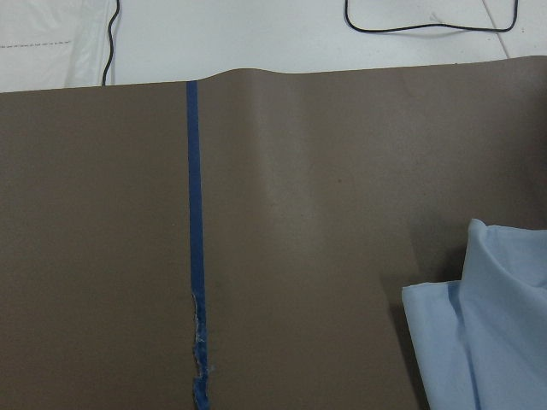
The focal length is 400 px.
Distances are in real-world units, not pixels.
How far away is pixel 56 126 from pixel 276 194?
20.5 centimetres

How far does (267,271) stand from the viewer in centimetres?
30.5

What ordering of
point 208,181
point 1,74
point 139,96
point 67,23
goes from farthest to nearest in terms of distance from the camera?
point 67,23
point 1,74
point 139,96
point 208,181

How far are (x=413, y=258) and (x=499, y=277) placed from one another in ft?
0.21

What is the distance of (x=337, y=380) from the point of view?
277 mm

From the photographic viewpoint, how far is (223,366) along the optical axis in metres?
0.28

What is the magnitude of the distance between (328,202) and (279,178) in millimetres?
46

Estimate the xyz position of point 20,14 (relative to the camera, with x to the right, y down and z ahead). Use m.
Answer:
(-0.346, -0.265, 0.539)

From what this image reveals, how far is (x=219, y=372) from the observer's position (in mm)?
276

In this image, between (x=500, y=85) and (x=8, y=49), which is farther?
(x=8, y=49)

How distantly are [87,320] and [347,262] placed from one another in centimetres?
19.7

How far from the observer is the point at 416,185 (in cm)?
33.8

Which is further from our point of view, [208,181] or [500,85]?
[500,85]

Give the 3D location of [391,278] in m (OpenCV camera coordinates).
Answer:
(0.091, 0.055, 0.307)

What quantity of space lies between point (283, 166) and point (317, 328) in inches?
5.36

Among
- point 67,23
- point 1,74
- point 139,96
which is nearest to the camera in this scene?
point 139,96

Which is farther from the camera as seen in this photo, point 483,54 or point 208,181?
point 483,54

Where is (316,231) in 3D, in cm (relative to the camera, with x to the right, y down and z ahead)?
(3.4, 2.0, 31.9)

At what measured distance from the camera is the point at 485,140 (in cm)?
35.7

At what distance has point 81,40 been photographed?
524 millimetres

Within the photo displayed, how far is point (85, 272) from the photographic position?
302 millimetres

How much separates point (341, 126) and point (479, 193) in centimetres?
13.0

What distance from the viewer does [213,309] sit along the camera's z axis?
0.29 metres
